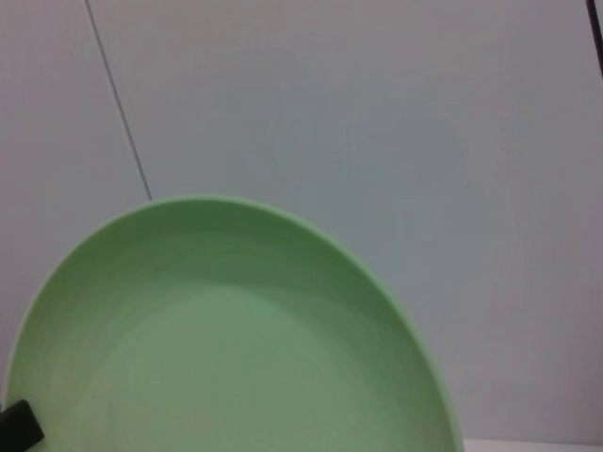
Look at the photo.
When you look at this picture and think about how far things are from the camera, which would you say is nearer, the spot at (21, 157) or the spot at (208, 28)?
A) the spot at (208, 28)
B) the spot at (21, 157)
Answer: A
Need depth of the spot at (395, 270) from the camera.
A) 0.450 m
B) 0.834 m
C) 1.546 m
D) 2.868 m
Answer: A
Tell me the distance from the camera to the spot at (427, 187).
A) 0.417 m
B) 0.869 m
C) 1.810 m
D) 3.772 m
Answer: A
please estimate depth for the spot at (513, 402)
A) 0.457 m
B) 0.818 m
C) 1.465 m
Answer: A
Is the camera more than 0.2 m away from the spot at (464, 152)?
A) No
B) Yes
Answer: B
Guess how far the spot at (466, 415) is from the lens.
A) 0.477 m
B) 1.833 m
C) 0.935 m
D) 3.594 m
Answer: A
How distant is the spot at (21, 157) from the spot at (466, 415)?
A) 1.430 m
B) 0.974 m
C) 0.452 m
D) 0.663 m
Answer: C
